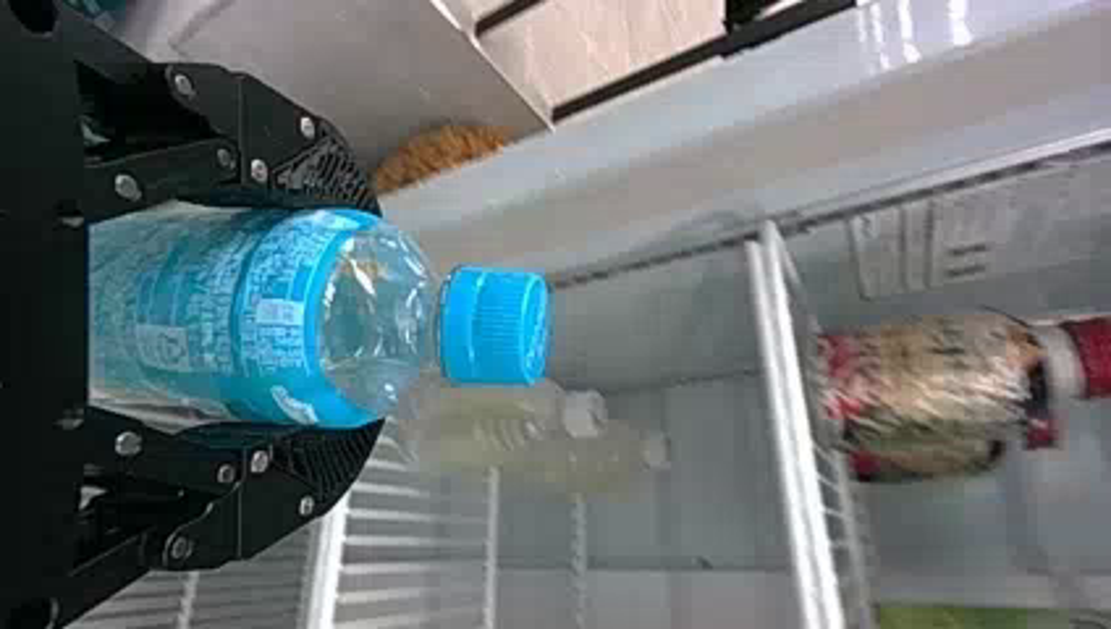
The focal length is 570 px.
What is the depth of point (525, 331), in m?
0.150
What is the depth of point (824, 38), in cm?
23.6
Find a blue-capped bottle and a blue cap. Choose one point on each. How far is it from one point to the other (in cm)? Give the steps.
Blue-capped bottle: pixel (279, 315), depth ≈ 13.2 cm
Blue cap: pixel (496, 318), depth ≈ 14.7 cm
Gap across the image ≈ 4.9 cm
Depth gap = 14.7 - 13.2 = 1.5 cm
Straight-line distance = sqrt(gap across the image^2 + depth gap^2) = sqrt(4.9^2 + 1.5^2) = 5.1 cm
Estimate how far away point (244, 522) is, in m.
0.121
